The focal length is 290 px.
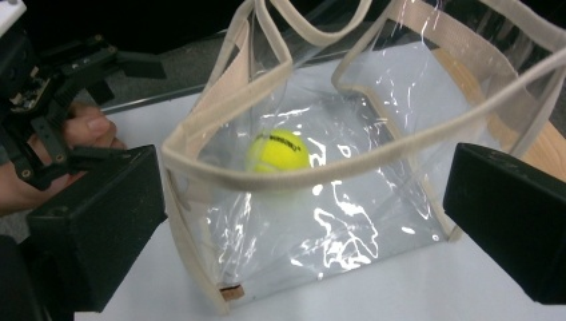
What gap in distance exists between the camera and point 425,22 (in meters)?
0.277

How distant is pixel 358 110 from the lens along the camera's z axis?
0.379 metres

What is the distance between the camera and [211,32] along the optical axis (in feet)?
3.963

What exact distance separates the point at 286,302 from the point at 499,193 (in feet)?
0.817

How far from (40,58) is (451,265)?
42.7cm

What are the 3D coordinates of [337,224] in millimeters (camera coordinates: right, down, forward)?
(59, 69, 313)

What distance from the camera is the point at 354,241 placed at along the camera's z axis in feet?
0.997

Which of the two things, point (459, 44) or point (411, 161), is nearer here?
point (459, 44)

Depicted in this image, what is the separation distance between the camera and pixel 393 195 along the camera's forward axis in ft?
1.065

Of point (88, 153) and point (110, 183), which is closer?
point (110, 183)

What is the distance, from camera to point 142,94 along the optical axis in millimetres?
1179

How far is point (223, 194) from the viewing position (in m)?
0.332

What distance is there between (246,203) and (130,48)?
1.117m

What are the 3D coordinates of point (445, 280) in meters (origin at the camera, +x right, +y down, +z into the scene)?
(0.161, 0.119, 0.285)

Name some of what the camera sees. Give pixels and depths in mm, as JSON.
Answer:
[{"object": "bag", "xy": [347, 228], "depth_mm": 310}, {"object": "ball", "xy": [279, 150], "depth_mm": 284}]

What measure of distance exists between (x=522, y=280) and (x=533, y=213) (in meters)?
0.017

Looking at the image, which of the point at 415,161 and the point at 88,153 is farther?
the point at 415,161

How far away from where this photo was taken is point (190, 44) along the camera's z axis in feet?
4.258
